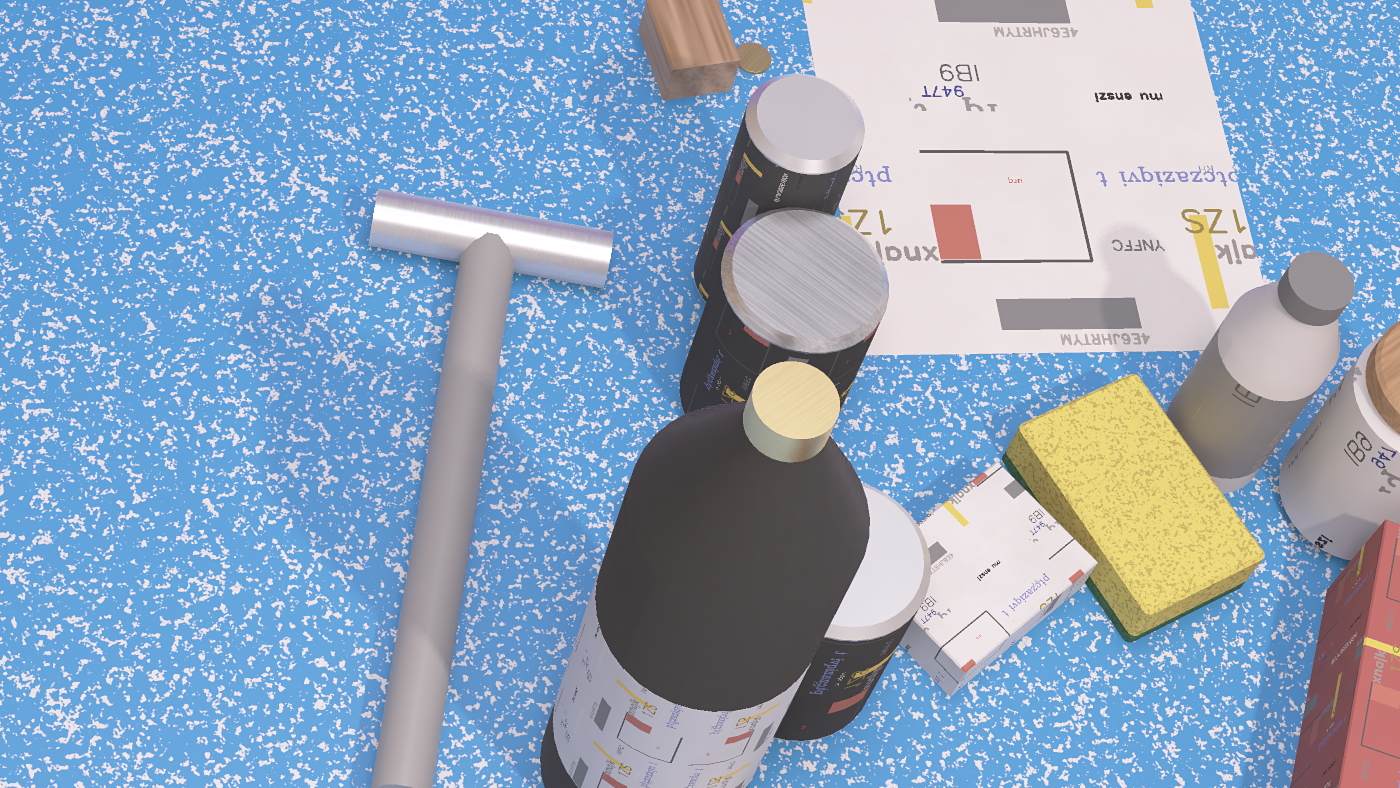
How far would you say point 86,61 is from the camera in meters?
1.33

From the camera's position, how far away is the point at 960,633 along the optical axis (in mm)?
1235

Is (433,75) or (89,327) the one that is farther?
(433,75)

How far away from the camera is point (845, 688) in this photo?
117.6 centimetres

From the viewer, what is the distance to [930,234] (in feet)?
4.51

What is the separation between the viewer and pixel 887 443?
130.9 cm

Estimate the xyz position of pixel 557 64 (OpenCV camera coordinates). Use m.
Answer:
(-0.070, -0.161, 1.384)

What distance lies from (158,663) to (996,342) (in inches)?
16.73

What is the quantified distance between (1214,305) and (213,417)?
0.49 metres

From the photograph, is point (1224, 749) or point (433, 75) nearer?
point (1224, 749)

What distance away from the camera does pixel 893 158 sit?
1.39m

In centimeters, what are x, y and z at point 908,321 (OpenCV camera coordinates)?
(9.9, -3.4, 134.5)

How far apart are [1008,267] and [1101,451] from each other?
4.91 inches

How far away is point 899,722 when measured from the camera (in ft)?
4.06

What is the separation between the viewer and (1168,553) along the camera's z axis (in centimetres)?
126.9

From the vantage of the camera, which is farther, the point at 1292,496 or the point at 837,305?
the point at 1292,496

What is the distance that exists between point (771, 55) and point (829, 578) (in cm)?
48.2

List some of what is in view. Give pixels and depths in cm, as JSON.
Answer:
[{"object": "hammer", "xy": [458, 440], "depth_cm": 123.9}]
